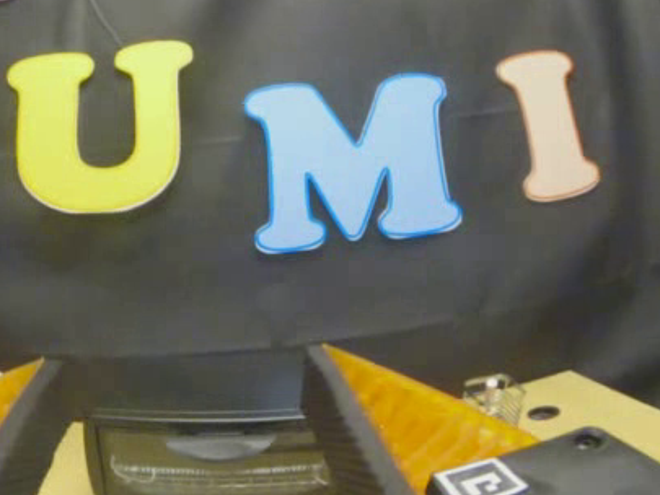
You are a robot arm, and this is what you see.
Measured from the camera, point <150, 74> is 82.0 cm away.
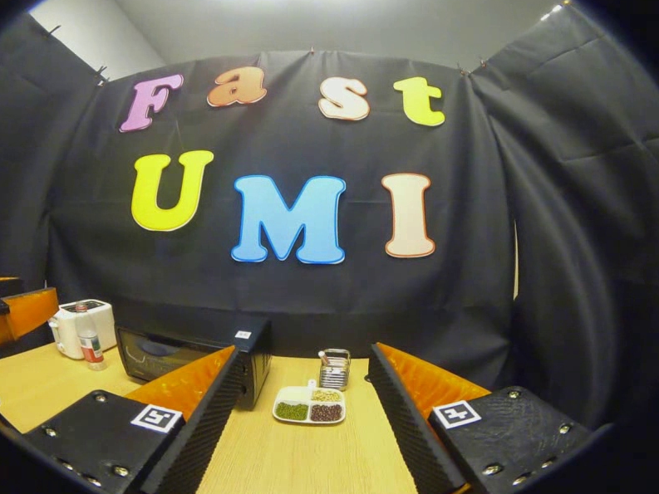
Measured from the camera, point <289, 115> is 82.7 cm away.
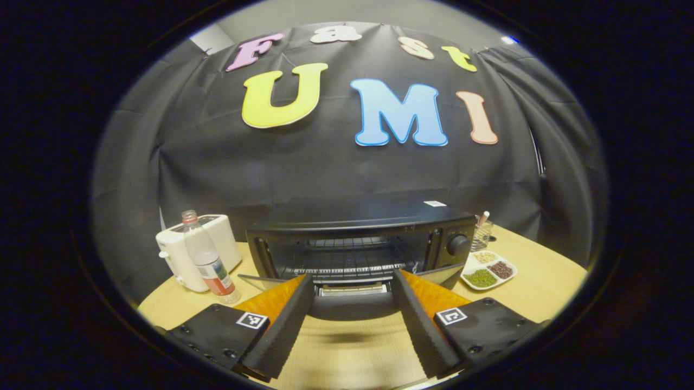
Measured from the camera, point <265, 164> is 53.6 cm away.
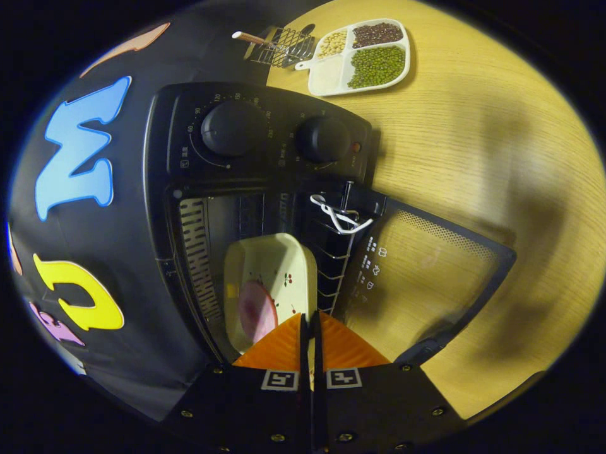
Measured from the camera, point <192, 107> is 7.5 cm away.
